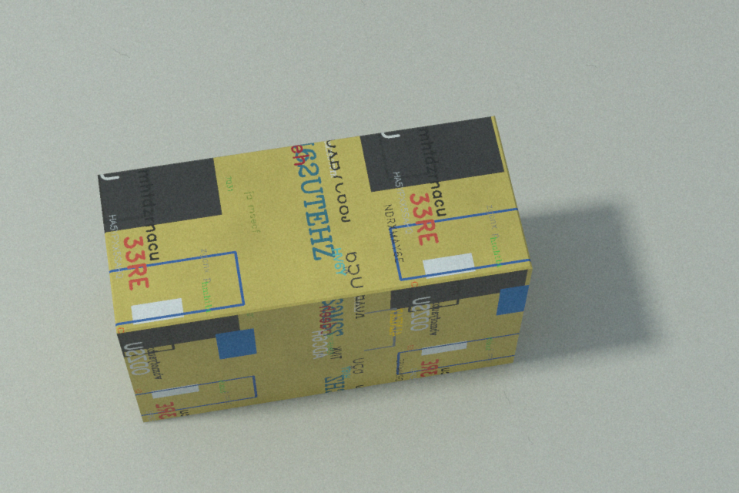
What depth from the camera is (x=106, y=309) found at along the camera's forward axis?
0.726 m

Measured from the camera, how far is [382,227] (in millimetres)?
643

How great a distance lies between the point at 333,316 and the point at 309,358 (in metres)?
0.037

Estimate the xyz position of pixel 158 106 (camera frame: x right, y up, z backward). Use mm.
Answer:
(-96, 63, -773)

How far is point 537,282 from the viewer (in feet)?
2.407

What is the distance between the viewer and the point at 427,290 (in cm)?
63.7

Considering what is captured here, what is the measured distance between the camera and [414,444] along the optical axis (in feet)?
2.294

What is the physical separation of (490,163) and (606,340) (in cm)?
11.1

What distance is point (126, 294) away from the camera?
0.629 meters

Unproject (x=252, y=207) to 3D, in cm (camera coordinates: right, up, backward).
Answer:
(-4.5, 1.5, -64.7)

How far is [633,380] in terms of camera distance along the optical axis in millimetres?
713

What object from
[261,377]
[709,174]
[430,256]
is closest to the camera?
[430,256]

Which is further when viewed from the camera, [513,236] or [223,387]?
[223,387]

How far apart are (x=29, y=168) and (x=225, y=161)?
0.140 m

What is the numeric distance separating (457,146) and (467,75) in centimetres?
12.9

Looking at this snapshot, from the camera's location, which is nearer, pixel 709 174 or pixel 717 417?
pixel 717 417

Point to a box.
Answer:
(315,267)

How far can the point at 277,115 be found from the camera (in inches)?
30.37
